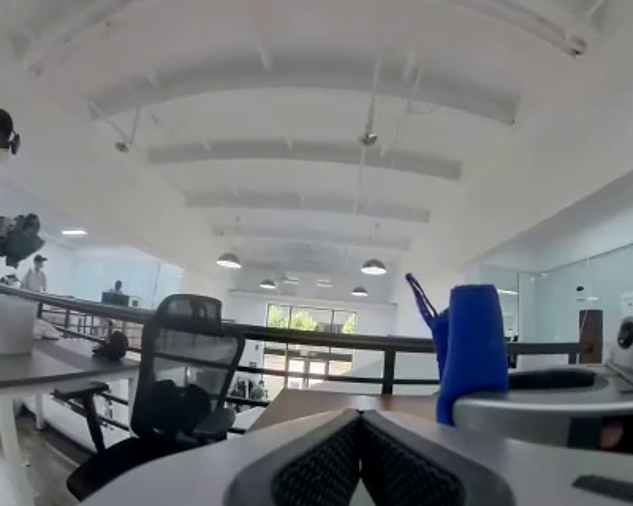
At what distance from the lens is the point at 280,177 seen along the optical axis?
443.5cm

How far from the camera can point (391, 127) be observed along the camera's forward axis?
300.2 cm

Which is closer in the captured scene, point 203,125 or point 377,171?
point 203,125

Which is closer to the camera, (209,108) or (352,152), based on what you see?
(209,108)

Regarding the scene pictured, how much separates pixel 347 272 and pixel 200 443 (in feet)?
18.50

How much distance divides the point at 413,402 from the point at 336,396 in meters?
0.35

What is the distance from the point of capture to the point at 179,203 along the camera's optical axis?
16.274 ft

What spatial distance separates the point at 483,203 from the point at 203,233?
19.093 feet

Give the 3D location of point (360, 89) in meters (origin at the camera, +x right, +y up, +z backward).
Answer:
(0.410, 1.773, -2.363)

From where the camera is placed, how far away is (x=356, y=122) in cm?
307.3

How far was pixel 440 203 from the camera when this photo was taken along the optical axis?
4.29 metres

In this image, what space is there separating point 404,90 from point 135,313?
9.995ft

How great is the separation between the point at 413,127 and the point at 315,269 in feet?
13.87

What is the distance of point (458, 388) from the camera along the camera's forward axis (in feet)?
0.33

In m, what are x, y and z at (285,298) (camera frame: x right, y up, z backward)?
(-0.833, -1.180, -6.291)

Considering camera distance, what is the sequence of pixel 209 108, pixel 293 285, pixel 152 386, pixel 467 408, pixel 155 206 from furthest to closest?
pixel 293 285 → pixel 155 206 → pixel 209 108 → pixel 152 386 → pixel 467 408

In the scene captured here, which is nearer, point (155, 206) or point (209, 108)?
point (209, 108)

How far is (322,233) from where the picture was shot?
5.93 m

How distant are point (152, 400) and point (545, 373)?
4.260 ft

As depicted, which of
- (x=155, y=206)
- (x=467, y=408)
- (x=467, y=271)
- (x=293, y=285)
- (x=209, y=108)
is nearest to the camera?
(x=467, y=408)

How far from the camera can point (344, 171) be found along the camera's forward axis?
4.03 metres

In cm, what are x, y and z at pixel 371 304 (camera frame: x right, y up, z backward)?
(145.0, -136.2, -615.2)

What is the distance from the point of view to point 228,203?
505.0 cm
